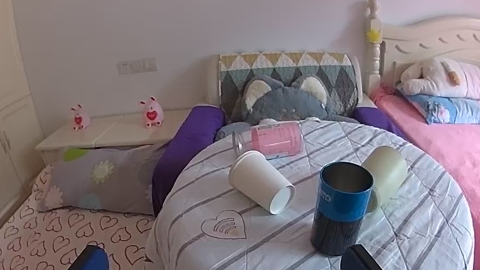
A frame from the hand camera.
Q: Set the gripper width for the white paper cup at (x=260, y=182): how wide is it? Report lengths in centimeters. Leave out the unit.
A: 6.3
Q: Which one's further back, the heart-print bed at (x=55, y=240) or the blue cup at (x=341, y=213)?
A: heart-print bed
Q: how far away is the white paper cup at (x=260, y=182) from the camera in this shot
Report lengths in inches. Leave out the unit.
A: 16.7
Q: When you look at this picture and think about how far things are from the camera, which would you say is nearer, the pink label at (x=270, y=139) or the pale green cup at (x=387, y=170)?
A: pale green cup
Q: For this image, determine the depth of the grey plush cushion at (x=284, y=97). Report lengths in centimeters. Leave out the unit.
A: 116.6
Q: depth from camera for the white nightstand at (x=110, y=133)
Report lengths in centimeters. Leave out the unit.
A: 148.9
